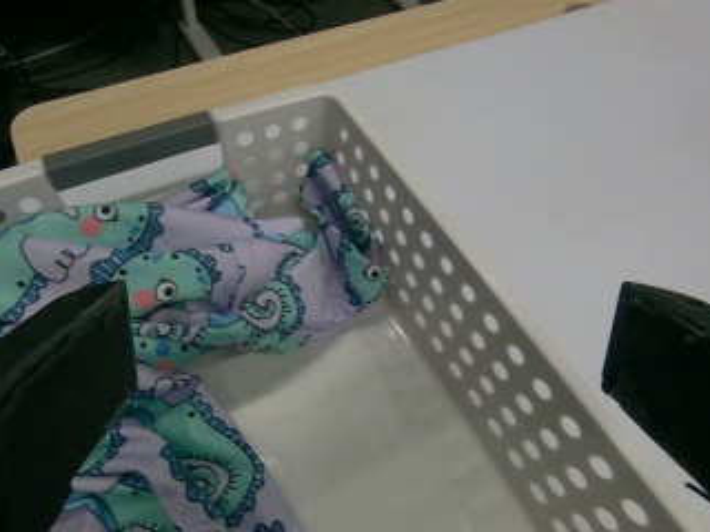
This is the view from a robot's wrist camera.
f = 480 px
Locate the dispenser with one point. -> I can't tell, because I don't see any dispenser.
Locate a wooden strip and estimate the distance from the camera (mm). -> x=300, y=67, 427mm
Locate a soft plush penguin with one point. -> There isn't a soft plush penguin in this view.
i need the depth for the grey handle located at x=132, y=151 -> around 215mm
